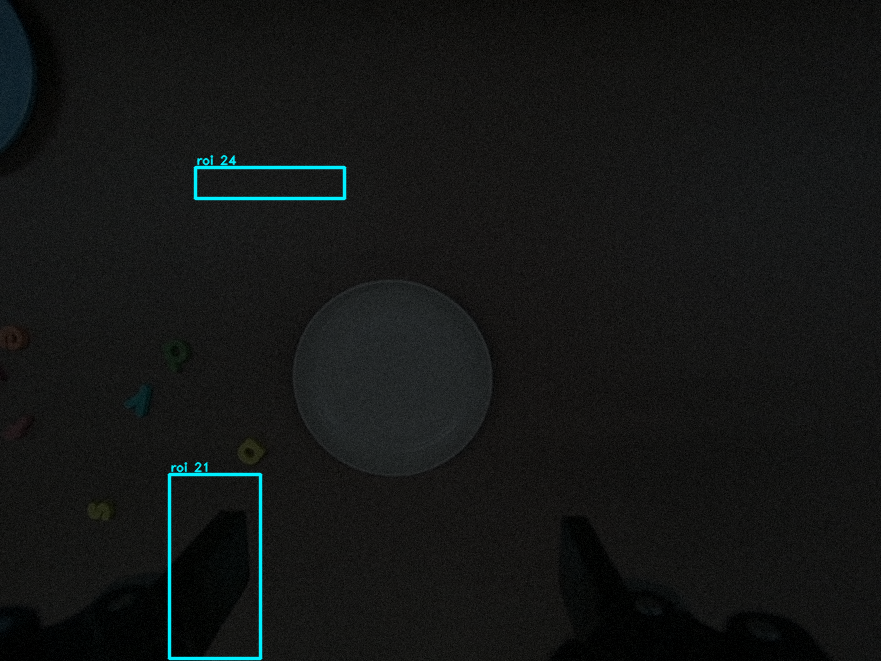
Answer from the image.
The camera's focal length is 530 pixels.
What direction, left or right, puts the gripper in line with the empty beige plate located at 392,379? left
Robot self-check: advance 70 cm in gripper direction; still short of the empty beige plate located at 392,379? no
